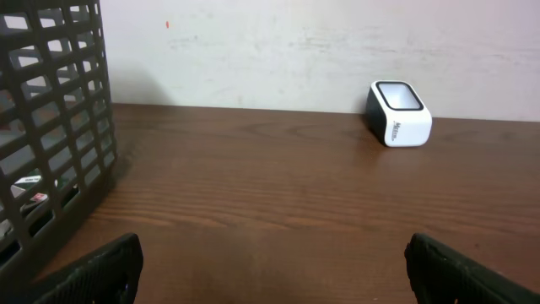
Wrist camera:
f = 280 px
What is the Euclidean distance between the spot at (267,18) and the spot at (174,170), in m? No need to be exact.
0.34 metres
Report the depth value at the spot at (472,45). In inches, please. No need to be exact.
22 inches
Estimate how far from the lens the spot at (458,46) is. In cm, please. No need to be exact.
55 centimetres
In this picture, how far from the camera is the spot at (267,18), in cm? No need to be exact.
52 centimetres
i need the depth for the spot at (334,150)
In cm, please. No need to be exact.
47 centimetres
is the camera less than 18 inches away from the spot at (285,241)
yep
